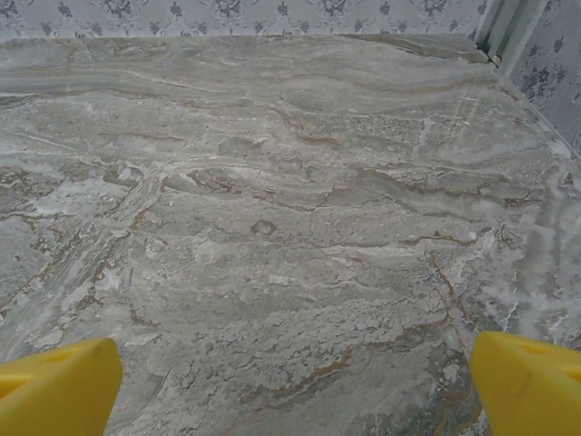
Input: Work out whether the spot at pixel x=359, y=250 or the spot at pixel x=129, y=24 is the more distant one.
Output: The spot at pixel x=129, y=24
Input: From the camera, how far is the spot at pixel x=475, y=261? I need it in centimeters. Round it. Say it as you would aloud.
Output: Twenty centimetres
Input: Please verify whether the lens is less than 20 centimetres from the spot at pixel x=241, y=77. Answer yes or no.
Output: No
